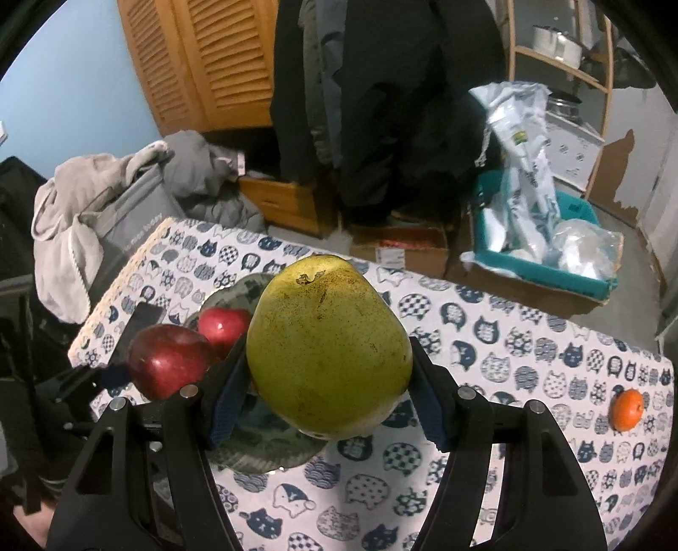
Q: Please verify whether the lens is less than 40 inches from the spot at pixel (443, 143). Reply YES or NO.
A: YES
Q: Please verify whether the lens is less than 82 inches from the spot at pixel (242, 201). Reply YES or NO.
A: YES
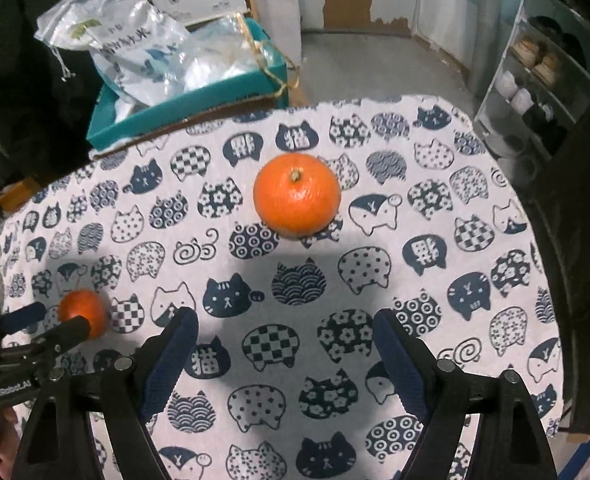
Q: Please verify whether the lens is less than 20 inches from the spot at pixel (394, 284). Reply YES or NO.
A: YES
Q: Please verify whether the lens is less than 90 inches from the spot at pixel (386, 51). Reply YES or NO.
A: YES
